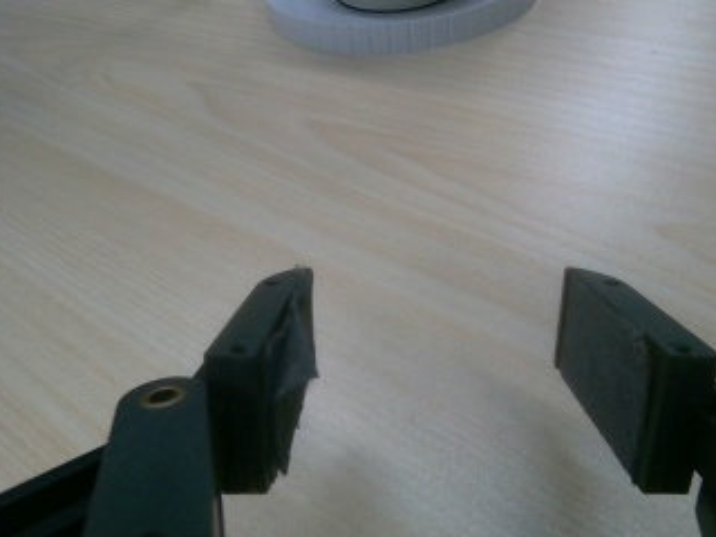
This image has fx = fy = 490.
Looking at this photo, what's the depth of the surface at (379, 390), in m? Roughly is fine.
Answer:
0.16 metres.
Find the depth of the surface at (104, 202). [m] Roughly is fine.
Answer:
0.25 metres.
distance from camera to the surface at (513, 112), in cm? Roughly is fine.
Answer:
25 centimetres.
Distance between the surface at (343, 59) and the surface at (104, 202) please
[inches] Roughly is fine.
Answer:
6 inches.
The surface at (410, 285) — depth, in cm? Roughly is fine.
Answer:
19 centimetres.
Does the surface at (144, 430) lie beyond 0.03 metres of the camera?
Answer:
Yes.
